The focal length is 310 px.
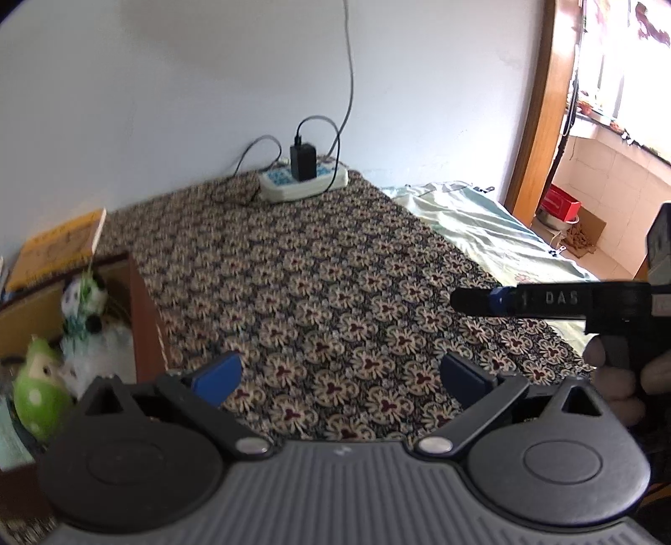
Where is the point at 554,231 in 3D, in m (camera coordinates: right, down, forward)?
(1.334, -0.300, 1.642)

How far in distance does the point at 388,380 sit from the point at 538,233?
1900 mm

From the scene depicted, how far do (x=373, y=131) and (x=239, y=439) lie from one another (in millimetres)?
881

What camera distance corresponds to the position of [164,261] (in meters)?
0.431

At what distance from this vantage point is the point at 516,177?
128.1 cm

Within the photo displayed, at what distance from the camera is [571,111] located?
1.118 metres

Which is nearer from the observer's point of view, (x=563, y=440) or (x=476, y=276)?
(x=563, y=440)

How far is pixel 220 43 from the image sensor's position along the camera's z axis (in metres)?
0.480

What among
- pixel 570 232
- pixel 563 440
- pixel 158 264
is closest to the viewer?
pixel 563 440

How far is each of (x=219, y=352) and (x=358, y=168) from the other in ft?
2.292

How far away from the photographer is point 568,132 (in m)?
1.203

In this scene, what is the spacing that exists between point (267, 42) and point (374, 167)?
483mm

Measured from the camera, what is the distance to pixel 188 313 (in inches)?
13.94

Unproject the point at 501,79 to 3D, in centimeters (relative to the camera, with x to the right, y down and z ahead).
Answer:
(59.6, -75.6, 89.4)

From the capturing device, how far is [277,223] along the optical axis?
1.697 ft

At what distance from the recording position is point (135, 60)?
403 mm

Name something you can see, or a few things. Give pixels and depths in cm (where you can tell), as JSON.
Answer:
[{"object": "pale green bedsheet", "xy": [482, 222], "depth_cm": 79.2}, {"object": "green dotted plush", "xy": [38, 398]}, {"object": "white power strip", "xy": [303, 189], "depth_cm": 57.1}, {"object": "open brown box", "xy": [143, 310], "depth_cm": 23.2}, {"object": "floral-patterned cloth", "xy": [315, 273], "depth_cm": 42.1}, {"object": "yellow book", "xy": [59, 247]}]

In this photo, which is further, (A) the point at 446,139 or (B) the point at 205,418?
(A) the point at 446,139
